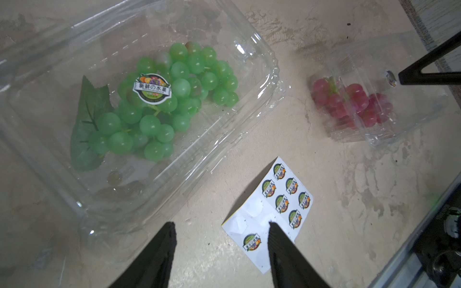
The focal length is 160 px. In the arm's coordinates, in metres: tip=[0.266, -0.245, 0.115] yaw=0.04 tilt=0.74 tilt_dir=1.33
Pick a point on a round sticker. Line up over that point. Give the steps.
Round sticker: pixel (152, 88)
Spot straight below the gripper: (202, 206)
Error right in the picture: about -0.050 m
Error up in the picture: about 0.086 m
Picture right, in the arm's axes = (cos(yaw), sin(yaw)) = (cos(0.04), sin(0.04)) = (0.999, 0.040)
Picture up, in the arm's axes = (-sin(yaw), cos(yaw)) = (-0.040, 0.999)
Move = error right * picture right + error up * picture up = -0.050 * (0.999, 0.040) + 0.086 * (-0.040, 0.999) = (-0.053, 0.084) m
Target = tip + move = (0.266, -0.245) + (-0.053, 0.084) = (0.213, -0.161) m
Length of the move = sqrt((-0.053)^2 + 0.084^2) = 0.099 m
Lined up already (within 0.02 m)? 0.099 >= 0.02, so no
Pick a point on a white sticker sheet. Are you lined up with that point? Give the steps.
White sticker sheet: pixel (276, 212)
Spot straight below the gripper: (202, 206)
Error right in the picture: about 0.093 m
Error up in the picture: about -0.008 m
Picture right, in the arm's axes = (cos(yaw), sin(yaw)) = (cos(0.04), sin(0.04)) = (0.999, 0.040)
Picture up, in the arm's axes = (-sin(yaw), cos(yaw)) = (-0.040, 0.999)
Move = error right * picture right + error up * picture up = 0.093 * (0.999, 0.040) + (-0.008) * (-0.040, 0.999) = (0.093, -0.004) m
Target = tip + move = (0.266, -0.245) + (0.093, -0.004) = (0.359, -0.249) m
Length of the move = sqrt(0.093^2 + (-0.004)^2) = 0.093 m
Lined up (within 0.02 m)? 0.093 >= 0.02, so no
